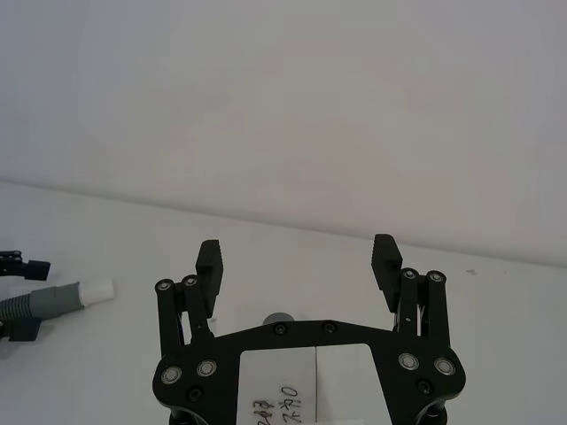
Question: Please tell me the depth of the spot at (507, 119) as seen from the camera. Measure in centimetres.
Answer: 29.5 cm

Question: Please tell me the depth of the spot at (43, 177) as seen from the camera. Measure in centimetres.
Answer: 48.5 cm

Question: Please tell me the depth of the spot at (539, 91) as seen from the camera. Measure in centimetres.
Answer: 28.3 cm

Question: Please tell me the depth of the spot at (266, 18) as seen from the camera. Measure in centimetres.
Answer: 30.6 cm

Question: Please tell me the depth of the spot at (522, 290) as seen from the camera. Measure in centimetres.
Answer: 31.8 cm

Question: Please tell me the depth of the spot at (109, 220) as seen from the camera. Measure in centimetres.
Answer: 42.2 cm

